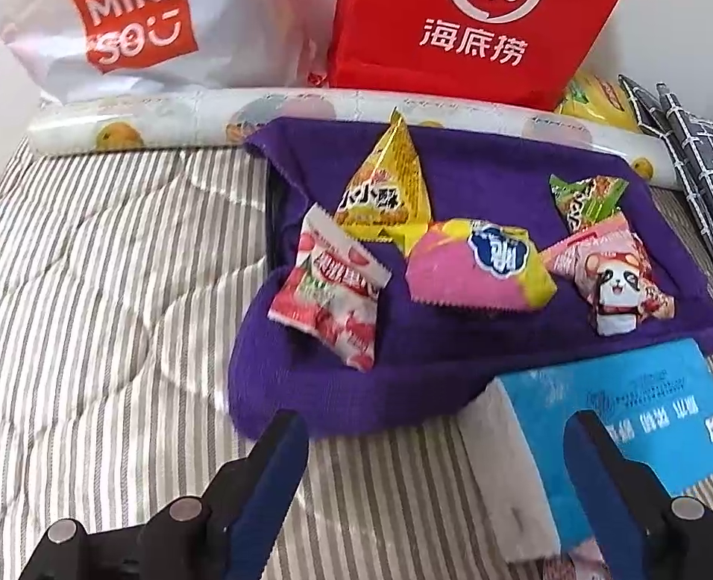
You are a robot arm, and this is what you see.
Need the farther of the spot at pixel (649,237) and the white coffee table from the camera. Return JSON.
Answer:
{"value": null}
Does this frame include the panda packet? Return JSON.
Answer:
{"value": true}
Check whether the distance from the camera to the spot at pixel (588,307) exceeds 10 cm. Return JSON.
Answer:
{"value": true}
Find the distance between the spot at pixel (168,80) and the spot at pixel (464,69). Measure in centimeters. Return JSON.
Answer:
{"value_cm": 25.5}
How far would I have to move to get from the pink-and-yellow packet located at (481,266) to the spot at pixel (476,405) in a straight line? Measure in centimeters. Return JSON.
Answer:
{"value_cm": 7.2}
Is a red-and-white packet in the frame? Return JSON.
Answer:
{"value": true}
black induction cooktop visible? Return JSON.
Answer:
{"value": false}
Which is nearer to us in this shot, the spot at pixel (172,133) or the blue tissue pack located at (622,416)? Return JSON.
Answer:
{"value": "blue tissue pack located at (622,416)"}
